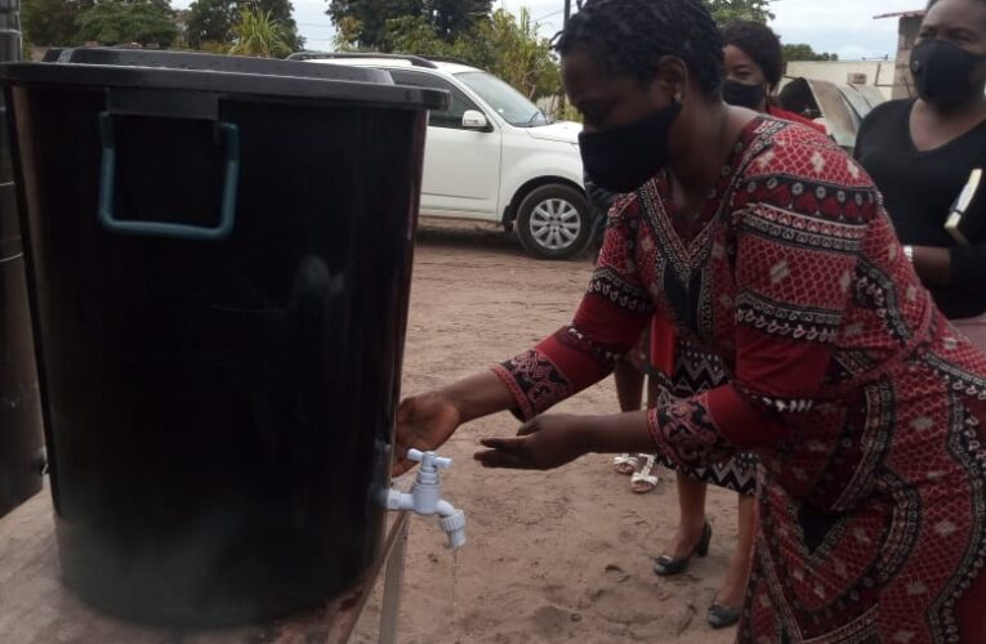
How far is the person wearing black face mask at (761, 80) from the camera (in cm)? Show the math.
Edges: (726, 26), (826, 134)
True size ≈ 42.2 cm
Apparent size = √((826 − 726)² + (134 − 26)²) = 147 px
Focal length ≈ 990 px
Distance from the camera = focal length × true size ÷ apparent size = 990 × 42.2 ÷ 147 = 284.2 cm
